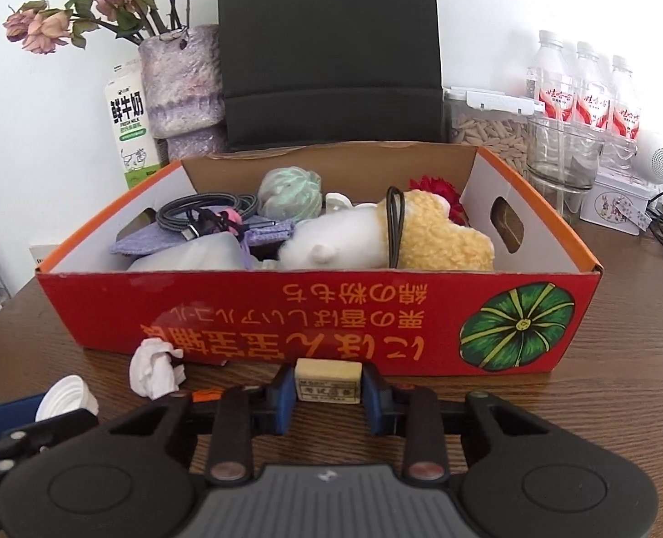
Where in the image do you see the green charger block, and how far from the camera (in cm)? no green charger block in this image
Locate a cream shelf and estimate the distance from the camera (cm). no cream shelf in view
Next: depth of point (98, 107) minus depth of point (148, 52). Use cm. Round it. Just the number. 19
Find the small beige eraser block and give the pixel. (328, 380)
